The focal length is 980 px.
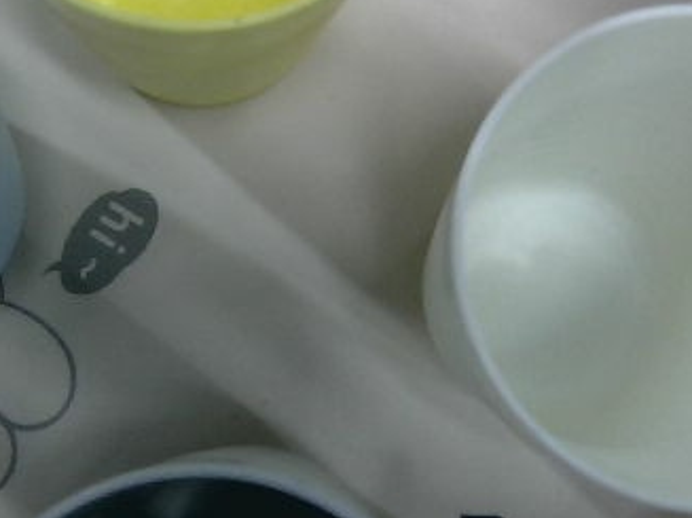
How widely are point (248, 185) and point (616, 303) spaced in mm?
88

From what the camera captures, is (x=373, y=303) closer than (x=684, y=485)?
No

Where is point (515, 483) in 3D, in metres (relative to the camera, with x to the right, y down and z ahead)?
(0.038, 0.051, 0.225)

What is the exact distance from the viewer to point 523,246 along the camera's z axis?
226mm

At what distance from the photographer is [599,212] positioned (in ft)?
0.736

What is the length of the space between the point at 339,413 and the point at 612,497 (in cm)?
6.5

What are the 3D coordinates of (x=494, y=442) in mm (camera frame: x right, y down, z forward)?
(33, 42, 225)

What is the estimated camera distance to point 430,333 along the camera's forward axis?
0.220 meters

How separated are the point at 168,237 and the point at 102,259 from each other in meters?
0.015

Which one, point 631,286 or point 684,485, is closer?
point 684,485

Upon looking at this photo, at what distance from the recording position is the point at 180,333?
0.218m

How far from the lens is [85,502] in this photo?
0.161 metres

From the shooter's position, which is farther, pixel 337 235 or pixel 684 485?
pixel 337 235

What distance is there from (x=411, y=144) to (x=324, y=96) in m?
0.023

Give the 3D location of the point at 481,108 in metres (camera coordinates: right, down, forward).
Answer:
(0.031, -0.035, 0.228)

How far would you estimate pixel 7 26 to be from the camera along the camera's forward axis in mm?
221

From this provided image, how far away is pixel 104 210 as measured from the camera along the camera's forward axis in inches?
8.60

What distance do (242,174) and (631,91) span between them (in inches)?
3.45

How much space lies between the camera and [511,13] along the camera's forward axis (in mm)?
231

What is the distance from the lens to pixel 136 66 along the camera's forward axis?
0.186 metres

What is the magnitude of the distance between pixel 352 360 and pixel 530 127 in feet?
0.219
